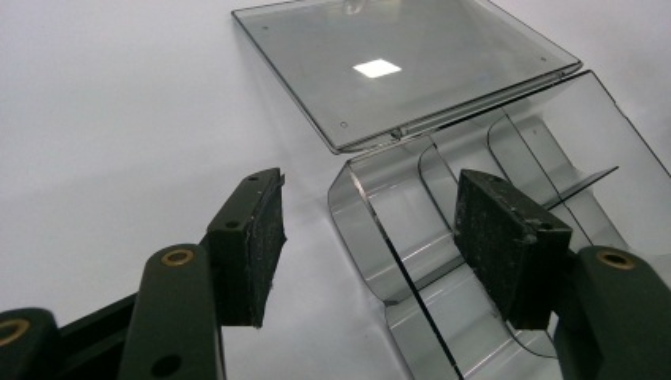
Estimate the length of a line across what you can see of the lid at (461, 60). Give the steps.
True size ≈ 18.3 cm
Edges: (282, 81), (562, 49)
Size in the image = √((562 - 282)² + (81 - 49)²) = 282 px
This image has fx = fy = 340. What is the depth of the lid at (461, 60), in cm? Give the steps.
Distance = focal length · true size / size in the image = 340 · 18.3 / 282 = 22.1 cm
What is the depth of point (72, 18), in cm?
18.0
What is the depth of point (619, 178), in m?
0.215
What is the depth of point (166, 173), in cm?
16.6
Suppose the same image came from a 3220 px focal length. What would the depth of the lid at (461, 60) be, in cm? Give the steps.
Distance = focal length · true size / size in the image = 3220 · 18.3 / 282 = 209.0 cm
